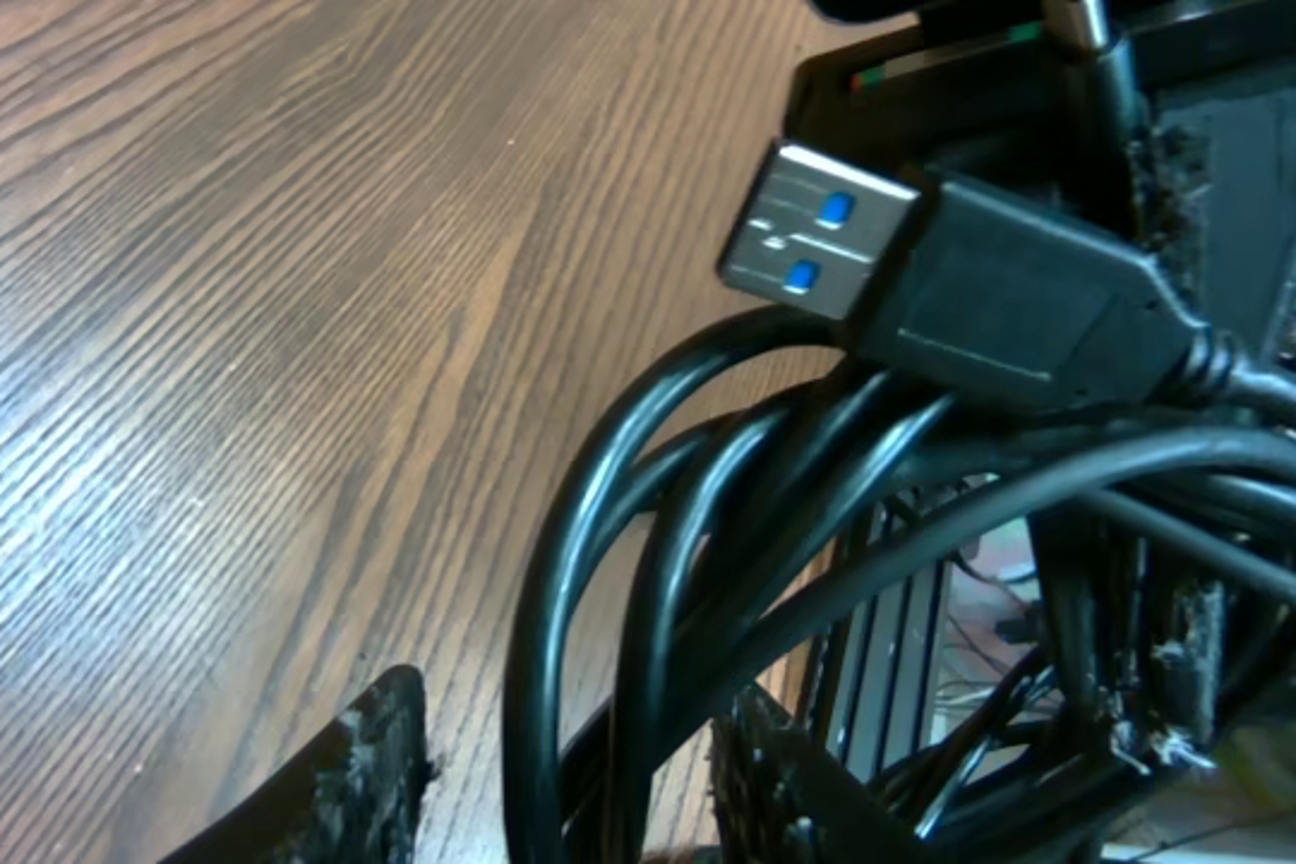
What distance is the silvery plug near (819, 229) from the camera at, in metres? 0.089 metres
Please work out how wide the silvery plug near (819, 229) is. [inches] 0.7 inches
